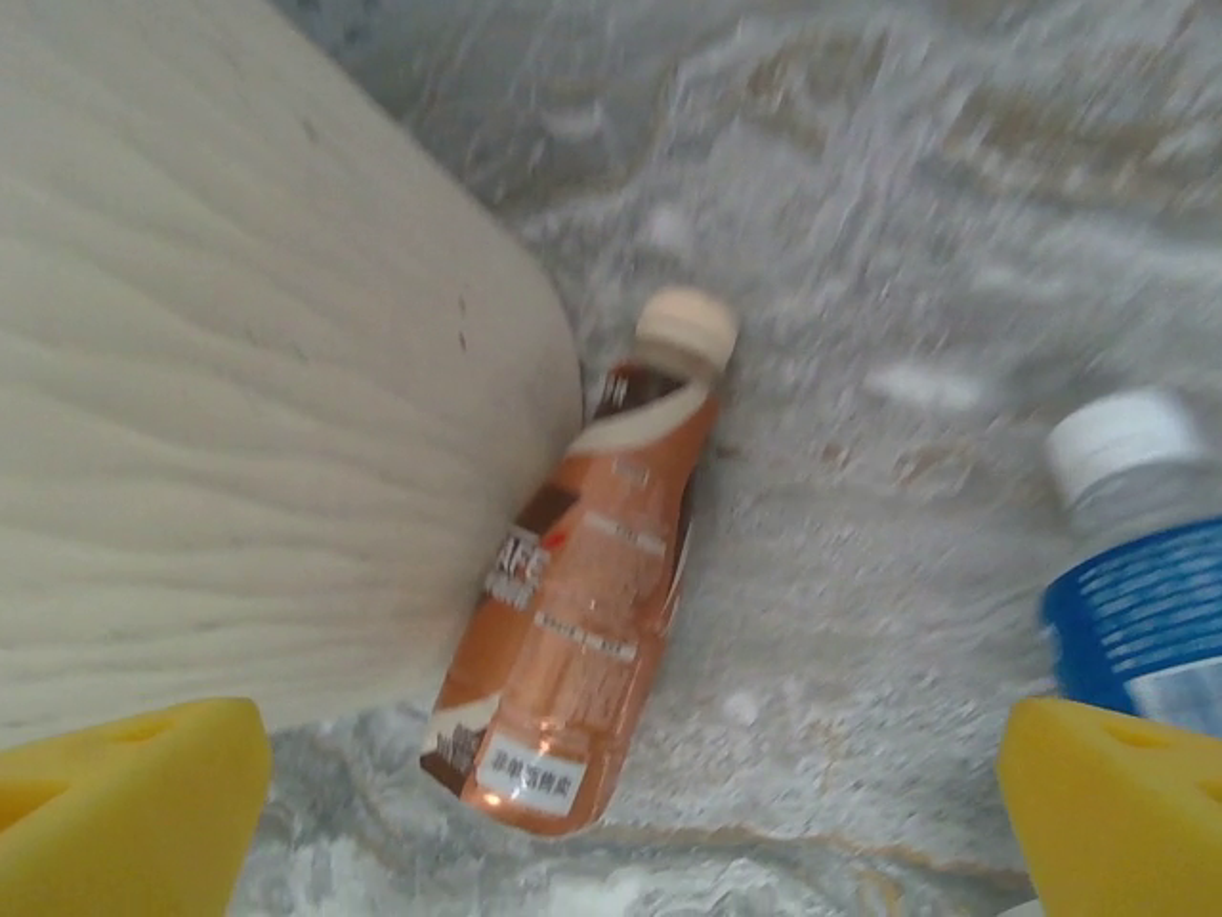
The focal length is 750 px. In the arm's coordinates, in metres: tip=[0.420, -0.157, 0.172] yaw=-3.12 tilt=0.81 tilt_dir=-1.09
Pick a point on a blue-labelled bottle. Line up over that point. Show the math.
Blue-labelled bottle: at (1146, 595)
Where the gripper would land: (843, 694)
Offset right in the picture ≈ 0.070 m
Offset up in the picture ≈ 0.021 m
Picture right, in the arm's axes = (cos(yaw), sin(yaw)) = (cos(-3.12), sin(-3.12)) = (-1.000, -0.022)
Picture up, in the arm's axes = (-sin(yaw), cos(yaw)) = (0.022, -1.000)
Move = offset right * picture right + offset up * picture up = 0.070 * (-1.000, -0.022) + 0.021 * (0.022, -1.000) = (-0.070, -0.023) m
Target = tip + move = (0.420, -0.157) + (-0.070, -0.023) = (0.350, -0.180) m
Distance to move = sqrt((-0.070)^2 + (-0.023)^2) = 0.074 m
Lined up before moving (within 0.02 m)? 0.074 >= 0.02, so no
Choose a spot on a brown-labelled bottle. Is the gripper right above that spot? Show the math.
Brown-labelled bottle: at (583, 631)
Where the gripper would land: (843, 694)
Offset right in the picture ≈ -0.060 m
Offset up in the picture ≈ 0.018 m
Picture right, in the arm's axes = (cos(yaw), sin(yaw)) = (cos(-3.12), sin(-3.12)) = (-1.000, -0.022)
Picture up, in the arm's axes = (-sin(yaw), cos(yaw)) = (0.022, -1.000)
Move = offset right * picture right + offset up * picture up = -0.060 * (-1.000, -0.022) + 0.018 * (0.022, -1.000) = (0.060, -0.017) m
Target = tip + move = (0.420, -0.157) + (0.060, -0.017) = (0.480, -0.174) m
Distance to move = sqrt(0.060^2 + (-0.017)^2) = 0.062 m
Lined up (within 0.02 m)? 0.062 >= 0.02, so no
